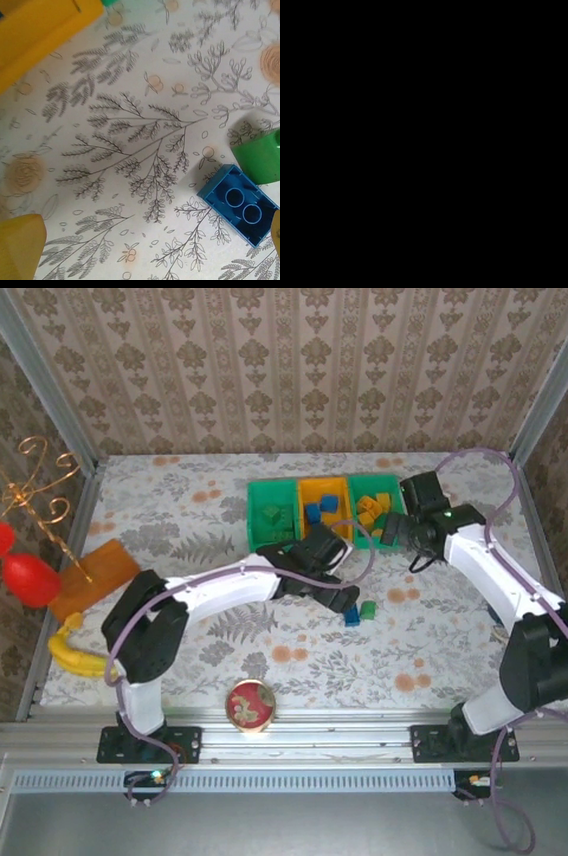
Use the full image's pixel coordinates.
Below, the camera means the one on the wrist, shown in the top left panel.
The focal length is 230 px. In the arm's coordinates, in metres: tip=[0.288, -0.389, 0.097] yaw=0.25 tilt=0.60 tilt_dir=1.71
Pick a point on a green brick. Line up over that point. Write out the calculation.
Green brick: pixel (269, 154)
Spot straight below the gripper: (149, 201)
Offset right in the image ≈ 0.079 m
Offset up in the image ≈ 0.032 m
Image right, in the arm's axes = (cos(yaw), sin(yaw)) = (cos(0.25), sin(0.25)) = (0.969, 0.247)
Image up, in the arm's axes = (-sin(yaw), cos(yaw)) = (-0.247, 0.969)
Move = offset right · image right + offset up · image up = 0.079 · (0.969, 0.247) + 0.032 · (-0.247, 0.969) = (0.069, 0.051) m
New position = tip + move = (0.288, -0.389) + (0.069, 0.051) = (0.357, -0.338) m
Length of the move = √(0.069² + 0.051²) = 0.086 m
Lined up before the move (within 0.02 m)? 0.086 ≥ 0.02, so no
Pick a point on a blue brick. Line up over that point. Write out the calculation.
Blue brick: pixel (238, 204)
Spot straight below the gripper: (149, 201)
Offset right in the image ≈ 0.059 m
Offset up in the image ≈ -0.001 m
Image right, in the arm's axes = (cos(yaw), sin(yaw)) = (cos(0.25), sin(0.25)) = (0.969, 0.247)
Image up, in the arm's axes = (-sin(yaw), cos(yaw)) = (-0.247, 0.969)
Move = offset right · image right + offset up · image up = 0.059 · (0.969, 0.247) + (-0.001) · (-0.247, 0.969) = (0.057, 0.014) m
New position = tip + move = (0.288, -0.389) + (0.057, 0.014) = (0.345, -0.375) m
Length of the move = √(0.057² + 0.014²) = 0.059 m
Lined up before the move (within 0.02 m)? 0.059 ≥ 0.02, so no
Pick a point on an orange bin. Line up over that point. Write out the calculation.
Orange bin: pixel (18, 41)
Spot straight below the gripper: (149, 201)
Offset right in the image ≈ -0.081 m
Offset up in the image ≈ 0.101 m
Image right, in the arm's axes = (cos(yaw), sin(yaw)) = (cos(0.25), sin(0.25)) = (0.969, 0.247)
Image up, in the arm's axes = (-sin(yaw), cos(yaw)) = (-0.247, 0.969)
Move = offset right · image right + offset up · image up = -0.081 · (0.969, 0.247) + 0.101 · (-0.247, 0.969) = (-0.103, 0.078) m
New position = tip + move = (0.288, -0.389) + (-0.103, 0.078) = (0.185, -0.311) m
Length of the move = √((-0.103)² + 0.078²) = 0.129 m
Lined up before the move (within 0.02 m)? 0.129 ≥ 0.02, so no
